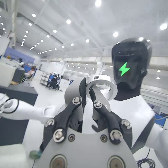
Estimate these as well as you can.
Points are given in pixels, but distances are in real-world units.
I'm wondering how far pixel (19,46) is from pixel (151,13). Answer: 9.18 m
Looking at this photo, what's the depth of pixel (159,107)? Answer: 5.15 m
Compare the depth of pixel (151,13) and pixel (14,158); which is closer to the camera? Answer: pixel (14,158)
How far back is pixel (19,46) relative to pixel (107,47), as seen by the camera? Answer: 1.41 m
